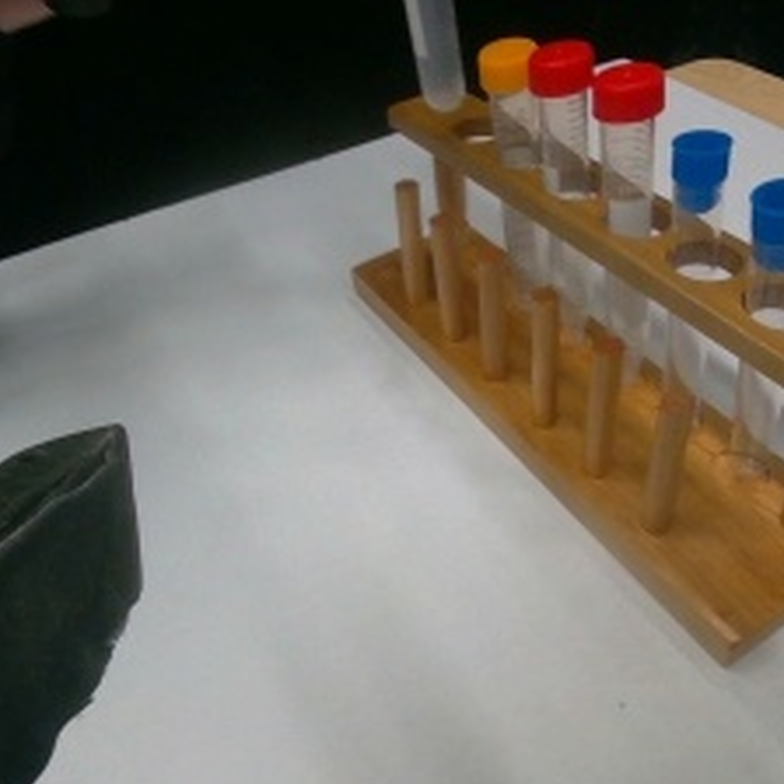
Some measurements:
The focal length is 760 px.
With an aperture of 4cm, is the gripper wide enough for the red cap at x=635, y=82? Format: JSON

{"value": true}

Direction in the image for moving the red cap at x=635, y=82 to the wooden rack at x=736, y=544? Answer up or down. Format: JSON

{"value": "down"}

